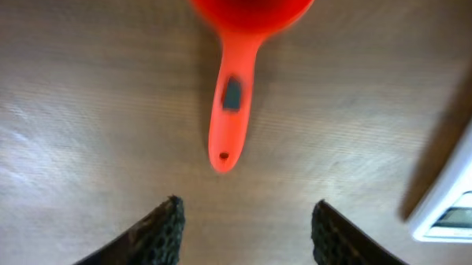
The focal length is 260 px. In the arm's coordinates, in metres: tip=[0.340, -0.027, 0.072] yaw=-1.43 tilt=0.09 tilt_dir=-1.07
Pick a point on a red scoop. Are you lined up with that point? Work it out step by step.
Red scoop: pixel (249, 9)
Spot straight below the gripper: (242, 137)
Error right in the picture ~ 0.004 m
Error up in the picture ~ 0.070 m
Picture right, in the arm's axes = (cos(yaw), sin(yaw)) = (cos(-1.43), sin(-1.43)) = (0.140, -0.990)
Picture up, in the arm's axes = (-sin(yaw), cos(yaw)) = (0.990, 0.140)
Move = error right * picture right + error up * picture up = 0.004 * (0.140, -0.990) + 0.070 * (0.990, 0.140) = (0.070, 0.006) m
Target = tip + move = (0.340, -0.027) + (0.070, 0.006) = (0.410, -0.021) m
Distance to move = sqrt(0.070**2 + 0.006**2) = 0.070 m
Lined up (within 0.02 m)? 0.070 >= 0.02, so no
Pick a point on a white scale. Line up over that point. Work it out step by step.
White scale: pixel (458, 216)
Spot straight below the gripper: (242, 137)
Error right in the picture ~ 0.162 m
Error up in the picture ~ -0.071 m
Picture right, in the arm's axes = (cos(yaw), sin(yaw)) = (cos(-1.43), sin(-1.43)) = (0.140, -0.990)
Picture up, in the arm's axes = (-sin(yaw), cos(yaw)) = (0.990, 0.140)
Move = error right * picture right + error up * picture up = 0.162 * (0.140, -0.990) + (-0.071) * (0.990, 0.140) = (-0.048, -0.170) m
Target = tip + move = (0.340, -0.027) + (-0.048, -0.170) = (0.292, -0.197) m
Distance to move = sqrt((-0.048)**2 + (-0.170)**2) = 0.177 m
Lined up before the move (within 0.02 m)? 0.177 >= 0.02, so no
